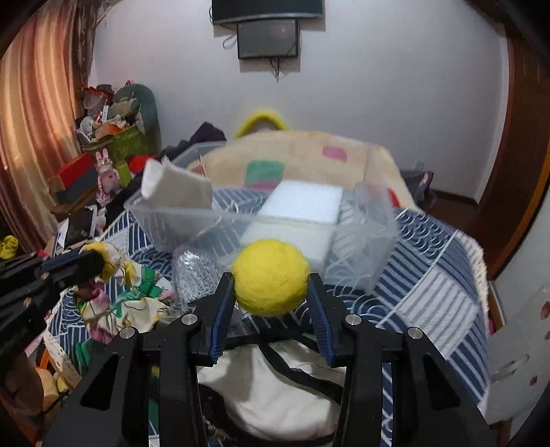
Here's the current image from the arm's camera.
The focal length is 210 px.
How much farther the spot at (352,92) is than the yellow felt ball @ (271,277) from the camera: 40.6 in.
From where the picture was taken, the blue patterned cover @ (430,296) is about 5.8 in away.
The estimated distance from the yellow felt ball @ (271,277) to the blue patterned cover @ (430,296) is 6.2 in.
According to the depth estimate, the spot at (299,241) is 5.9 in from the camera.
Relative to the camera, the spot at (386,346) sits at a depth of 2.4 in.
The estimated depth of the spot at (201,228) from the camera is 6.9 in.
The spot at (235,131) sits 58.2 in from the camera.
